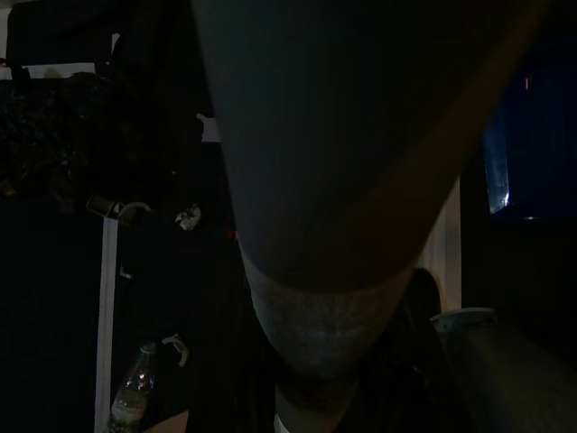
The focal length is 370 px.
### how about the surface at <58, 204>, is it farther than 40 cm from the camera
Answer yes or no.
Yes

### Say the depth of the surface at <486, 252>.
56.3 cm

### Looking at this photo, what's the depth of the surface at <119, 45>?
68.6 cm

